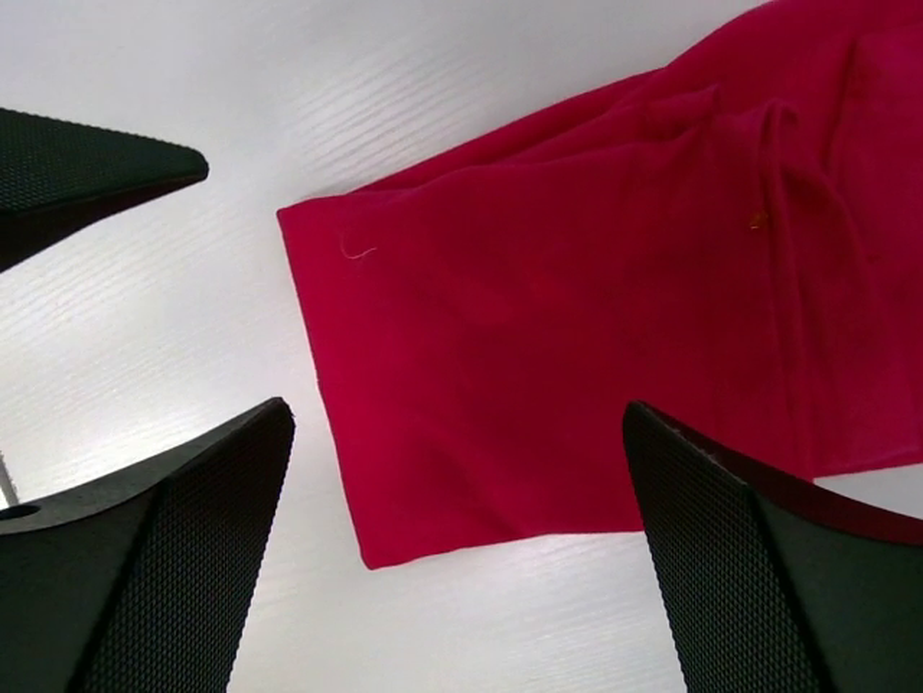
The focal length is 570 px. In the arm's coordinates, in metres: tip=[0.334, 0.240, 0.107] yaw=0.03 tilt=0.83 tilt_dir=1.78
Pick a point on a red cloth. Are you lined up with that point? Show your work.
Red cloth: pixel (687, 238)
Going straight down, the gripper lands at: (494, 378)
Offset right in the image: about 0.071 m
Offset up in the image: about 0.054 m
Image right, in the arm's axes = (cos(yaw), sin(yaw)) = (cos(0.03), sin(0.03)) = (1.000, 0.030)
Image up, in the arm's axes = (-sin(yaw), cos(yaw)) = (-0.030, 1.000)
Move = offset right * image right + offset up * image up = 0.071 * (1.000, 0.030) + 0.054 * (-0.030, 1.000) = (0.069, 0.056) m
Goal = tip + move = (0.334, 0.240) + (0.069, 0.056) = (0.403, 0.296) m
Length of the move = sqrt(0.069^2 + 0.056^2) = 0.089 m
Lined up (within 0.02 m)? 0.089 >= 0.02, so no
